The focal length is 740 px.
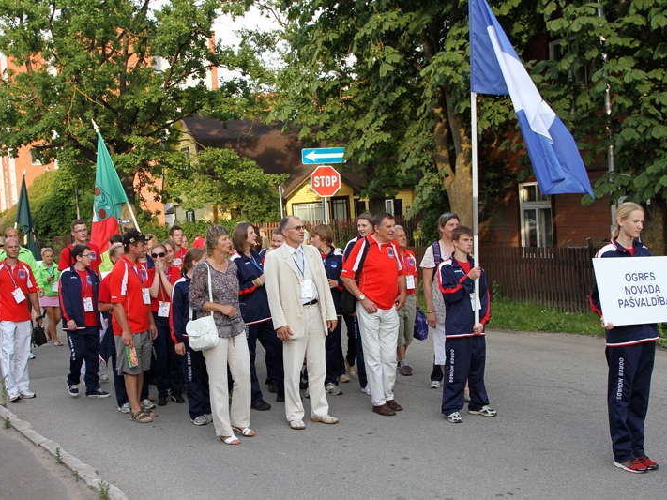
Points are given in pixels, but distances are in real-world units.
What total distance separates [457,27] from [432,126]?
2988mm

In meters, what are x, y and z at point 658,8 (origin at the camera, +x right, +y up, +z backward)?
(4.60, 3.42, -10.53)

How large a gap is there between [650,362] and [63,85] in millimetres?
26410

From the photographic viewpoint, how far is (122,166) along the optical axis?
28193mm

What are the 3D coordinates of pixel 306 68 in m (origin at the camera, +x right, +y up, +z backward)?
(-0.57, 3.84, -15.66)

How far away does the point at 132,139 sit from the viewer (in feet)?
92.6

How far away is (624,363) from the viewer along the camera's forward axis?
560 cm

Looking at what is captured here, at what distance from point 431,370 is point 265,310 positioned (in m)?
2.87

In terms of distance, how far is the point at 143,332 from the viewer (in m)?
7.94

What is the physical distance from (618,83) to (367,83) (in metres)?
6.94

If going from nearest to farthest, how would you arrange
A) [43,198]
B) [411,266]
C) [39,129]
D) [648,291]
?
[648,291], [411,266], [39,129], [43,198]

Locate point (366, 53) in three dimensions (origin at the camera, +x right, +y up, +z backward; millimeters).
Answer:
(645, 3854, -14593)

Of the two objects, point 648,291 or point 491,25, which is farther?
point 491,25

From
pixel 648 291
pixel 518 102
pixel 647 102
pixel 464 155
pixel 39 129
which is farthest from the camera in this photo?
pixel 39 129

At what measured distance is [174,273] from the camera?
363 inches

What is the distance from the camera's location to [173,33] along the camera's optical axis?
2719cm

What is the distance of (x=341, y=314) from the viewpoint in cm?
918

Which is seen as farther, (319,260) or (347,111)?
(347,111)

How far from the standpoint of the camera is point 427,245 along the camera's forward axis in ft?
67.3

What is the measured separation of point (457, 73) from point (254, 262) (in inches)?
254

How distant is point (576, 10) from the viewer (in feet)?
36.1

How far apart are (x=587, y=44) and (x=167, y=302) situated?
7.47m

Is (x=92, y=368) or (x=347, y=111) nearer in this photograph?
(x=92, y=368)
